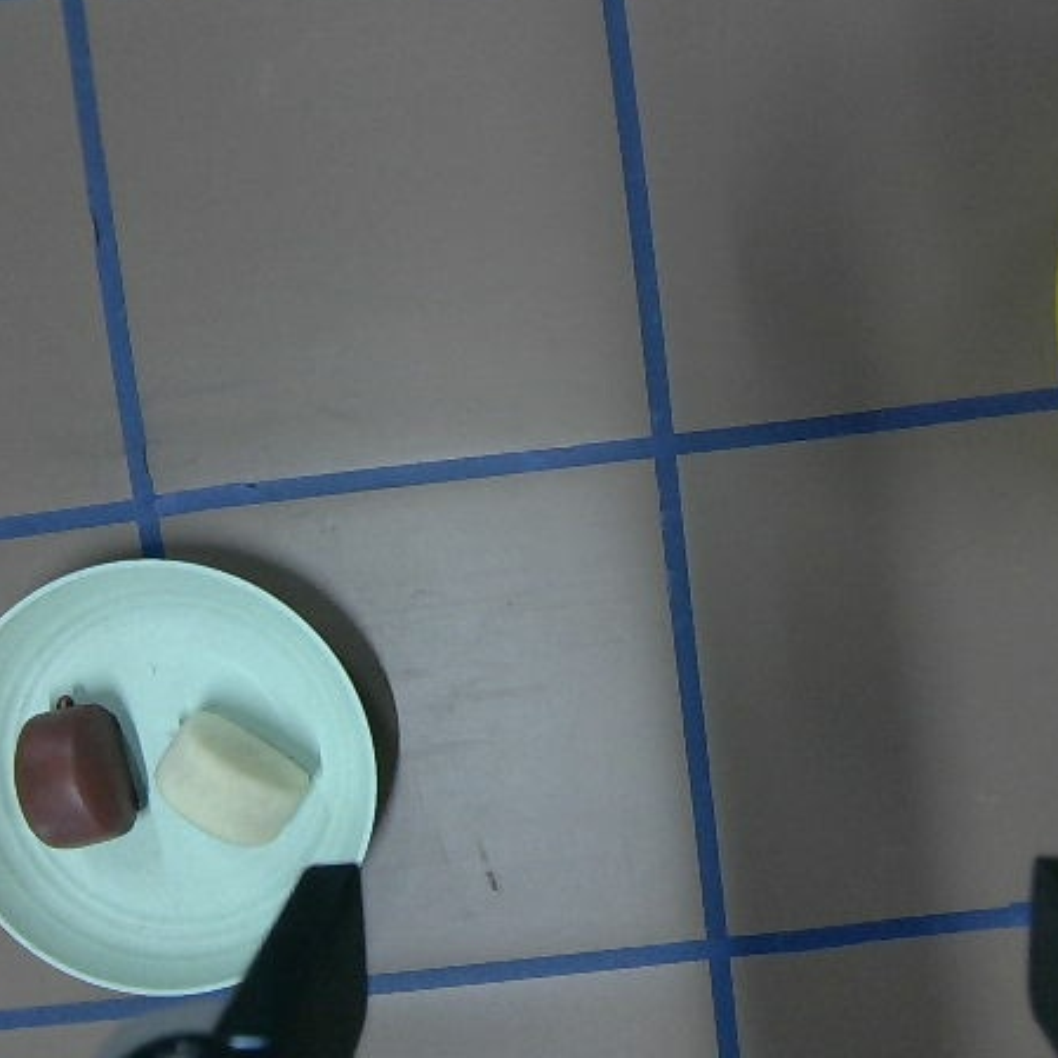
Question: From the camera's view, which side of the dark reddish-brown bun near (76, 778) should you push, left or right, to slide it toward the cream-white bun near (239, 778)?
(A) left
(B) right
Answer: A

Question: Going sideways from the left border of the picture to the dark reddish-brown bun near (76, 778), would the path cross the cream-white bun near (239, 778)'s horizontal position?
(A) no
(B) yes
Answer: A

